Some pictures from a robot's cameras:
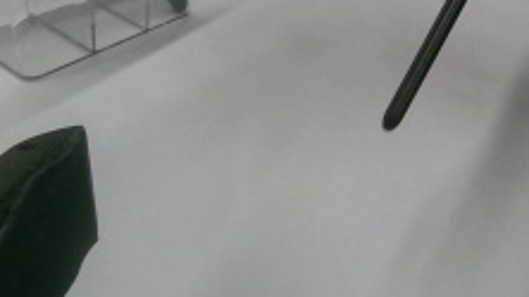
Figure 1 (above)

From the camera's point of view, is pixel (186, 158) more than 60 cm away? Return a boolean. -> False
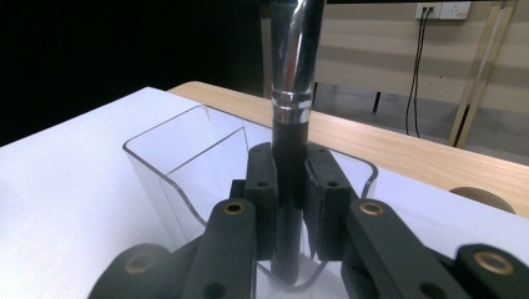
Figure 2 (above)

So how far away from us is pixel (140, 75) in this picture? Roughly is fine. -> Roughly 85 cm
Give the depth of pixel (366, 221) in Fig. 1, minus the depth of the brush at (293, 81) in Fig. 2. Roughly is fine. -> 15 cm
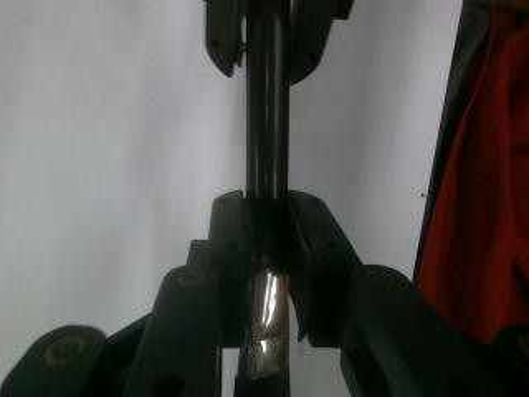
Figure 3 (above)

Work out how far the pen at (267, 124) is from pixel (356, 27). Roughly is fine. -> Roughly 11 cm
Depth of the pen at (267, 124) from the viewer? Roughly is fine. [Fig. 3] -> Roughly 9 cm
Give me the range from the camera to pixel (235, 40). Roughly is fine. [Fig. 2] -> Roughly 113 cm
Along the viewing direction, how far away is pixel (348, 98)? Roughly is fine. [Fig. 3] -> Roughly 17 cm
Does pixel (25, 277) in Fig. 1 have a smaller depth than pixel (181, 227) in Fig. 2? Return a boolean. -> True
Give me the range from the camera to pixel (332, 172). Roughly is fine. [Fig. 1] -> Roughly 25 cm
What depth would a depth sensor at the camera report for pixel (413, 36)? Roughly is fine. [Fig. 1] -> Roughly 38 cm
